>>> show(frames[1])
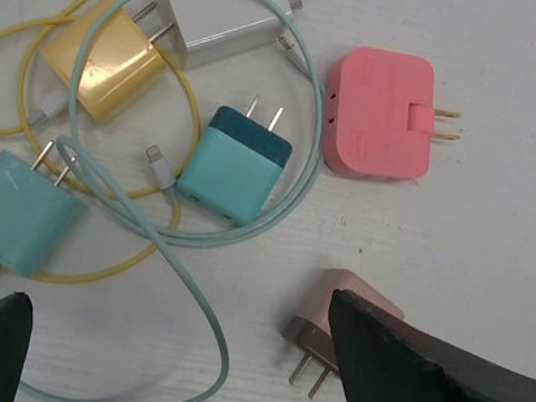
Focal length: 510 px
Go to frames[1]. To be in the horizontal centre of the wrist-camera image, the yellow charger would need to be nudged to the right.
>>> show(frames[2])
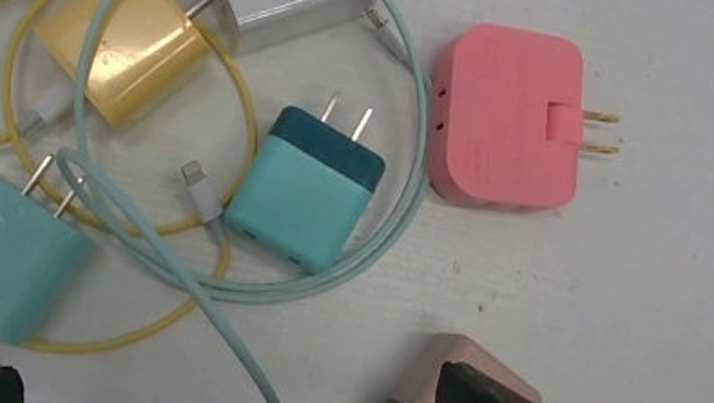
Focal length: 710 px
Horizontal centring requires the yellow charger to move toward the right.
